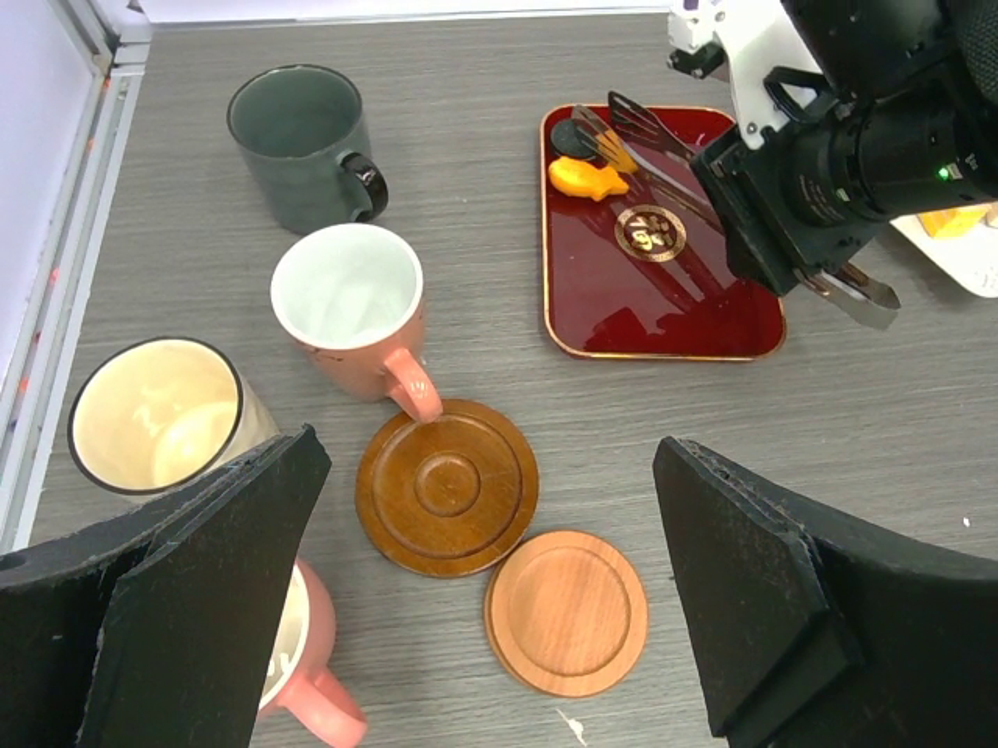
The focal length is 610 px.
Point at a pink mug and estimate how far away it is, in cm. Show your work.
Pixel: (348, 281)
Endpoints: (337, 224), (363, 399)
Span in the image = sqrt((363 - 337)^2 + (399 - 224)^2) = 177 px
Actual span: about 10.7 cm
Distance from the camera = focal length * actual span / span in the image = 610 * 10.7 / 177 = 36.9 cm
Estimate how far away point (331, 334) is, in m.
0.385
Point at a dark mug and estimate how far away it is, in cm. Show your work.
Pixel: (297, 117)
Endpoints: (248, 166), (365, 131)
Span in the image = sqrt((365 - 248)^2 + (166 - 131)^2) = 122 px
Actual span: about 8.1 cm
Distance from the camera = focal length * actual span / span in the image = 610 * 8.1 / 122 = 40.5 cm
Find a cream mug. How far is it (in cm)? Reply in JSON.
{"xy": [164, 412], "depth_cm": 35.7}
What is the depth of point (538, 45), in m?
0.569
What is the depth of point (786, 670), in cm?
8.6
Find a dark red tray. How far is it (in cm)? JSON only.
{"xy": [618, 303], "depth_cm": 44.5}
